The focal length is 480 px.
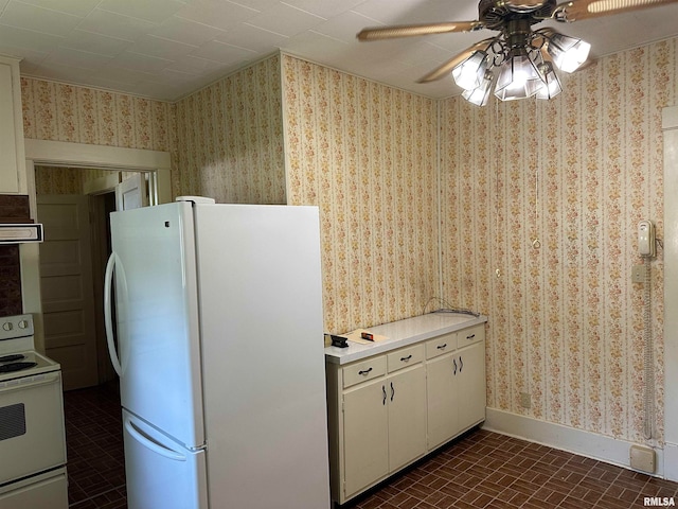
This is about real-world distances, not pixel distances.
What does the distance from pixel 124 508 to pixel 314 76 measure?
9.29 ft

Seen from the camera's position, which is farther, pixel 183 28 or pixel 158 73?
pixel 158 73

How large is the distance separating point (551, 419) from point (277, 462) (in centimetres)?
214

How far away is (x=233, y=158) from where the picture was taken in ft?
10.6

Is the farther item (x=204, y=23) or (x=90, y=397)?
(x=90, y=397)

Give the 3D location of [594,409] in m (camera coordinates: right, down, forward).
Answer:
(1.71, 1.04, 3.23)

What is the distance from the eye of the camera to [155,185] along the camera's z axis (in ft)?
12.0

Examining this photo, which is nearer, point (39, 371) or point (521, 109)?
point (39, 371)

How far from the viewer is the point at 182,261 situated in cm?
200

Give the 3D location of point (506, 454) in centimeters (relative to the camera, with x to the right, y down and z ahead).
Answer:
(116, 138, 334)

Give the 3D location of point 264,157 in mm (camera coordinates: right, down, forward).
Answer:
(-462, -600, 2992)

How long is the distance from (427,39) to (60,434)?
290 centimetres

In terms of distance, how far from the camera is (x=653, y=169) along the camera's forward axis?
9.60ft

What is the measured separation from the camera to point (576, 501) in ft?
9.02

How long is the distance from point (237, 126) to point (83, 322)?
3110 mm

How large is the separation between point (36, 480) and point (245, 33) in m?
2.55

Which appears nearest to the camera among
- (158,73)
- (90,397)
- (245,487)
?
(245,487)

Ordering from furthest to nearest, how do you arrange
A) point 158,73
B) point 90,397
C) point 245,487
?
point 90,397 → point 158,73 → point 245,487

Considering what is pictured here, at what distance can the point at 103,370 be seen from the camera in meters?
5.12

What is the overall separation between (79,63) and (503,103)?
2.85 meters

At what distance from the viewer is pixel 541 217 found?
342 centimetres

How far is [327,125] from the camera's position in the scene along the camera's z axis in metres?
3.11

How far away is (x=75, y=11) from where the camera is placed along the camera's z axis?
7.27ft
